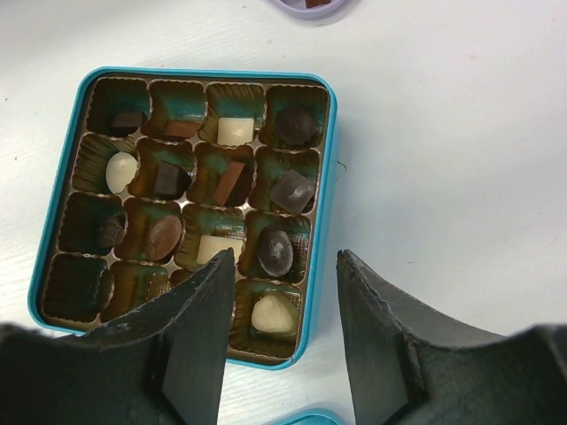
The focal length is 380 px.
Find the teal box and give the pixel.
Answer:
(330,176)

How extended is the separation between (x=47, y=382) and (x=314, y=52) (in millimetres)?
314

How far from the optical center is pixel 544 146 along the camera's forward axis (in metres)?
0.27

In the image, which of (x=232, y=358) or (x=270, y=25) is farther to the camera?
(x=270, y=25)

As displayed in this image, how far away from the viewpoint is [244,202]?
0.888 ft

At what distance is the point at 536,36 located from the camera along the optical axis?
284 mm

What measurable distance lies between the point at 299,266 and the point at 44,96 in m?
0.28

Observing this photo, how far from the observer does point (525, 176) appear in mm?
266

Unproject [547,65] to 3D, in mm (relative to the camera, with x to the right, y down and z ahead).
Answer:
(196, -109, 279)

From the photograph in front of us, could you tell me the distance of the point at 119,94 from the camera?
285 millimetres

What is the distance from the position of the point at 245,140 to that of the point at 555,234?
8.83 inches

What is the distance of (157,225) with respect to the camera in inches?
10.59

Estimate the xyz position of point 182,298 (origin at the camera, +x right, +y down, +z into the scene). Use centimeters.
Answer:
(-2.5, 2.1, 9.4)

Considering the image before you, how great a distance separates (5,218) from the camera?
330 millimetres

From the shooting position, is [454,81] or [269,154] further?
[454,81]

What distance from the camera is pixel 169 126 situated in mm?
288

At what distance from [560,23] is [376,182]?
0.18 meters

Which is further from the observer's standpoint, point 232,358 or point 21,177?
point 21,177
